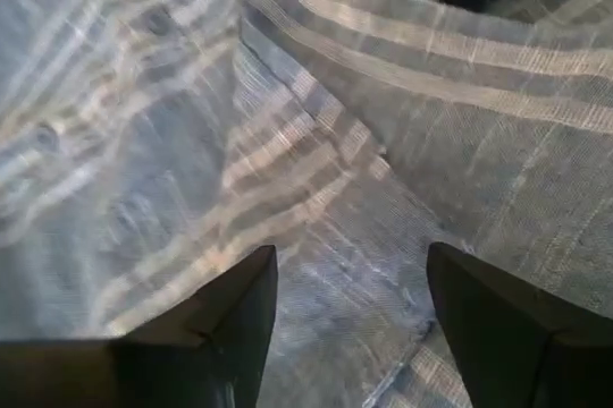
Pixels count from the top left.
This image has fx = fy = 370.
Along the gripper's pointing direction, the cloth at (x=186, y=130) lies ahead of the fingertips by 0.087 m.
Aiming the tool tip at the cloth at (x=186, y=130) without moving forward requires 0.075 m left and 0.026 m up.
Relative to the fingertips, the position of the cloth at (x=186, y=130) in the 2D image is higher.
